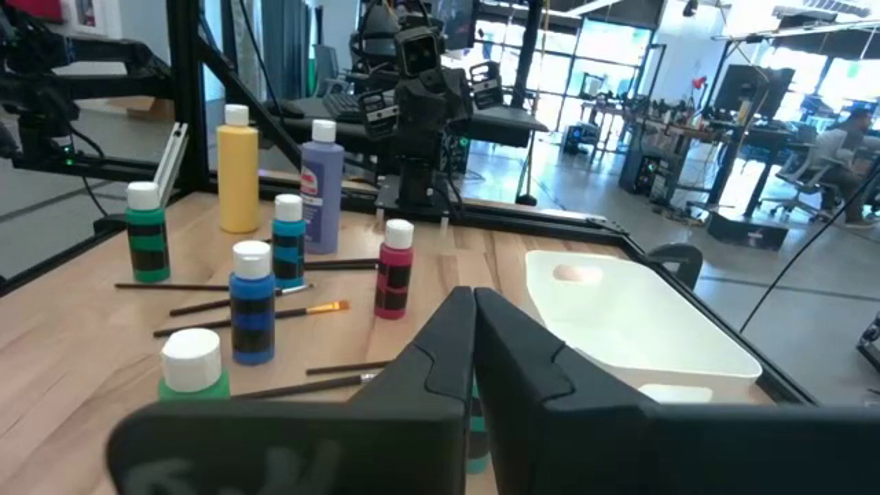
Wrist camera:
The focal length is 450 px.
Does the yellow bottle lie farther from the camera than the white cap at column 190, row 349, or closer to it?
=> farther
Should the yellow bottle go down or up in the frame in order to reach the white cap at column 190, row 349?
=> down
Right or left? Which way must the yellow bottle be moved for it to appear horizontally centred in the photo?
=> right
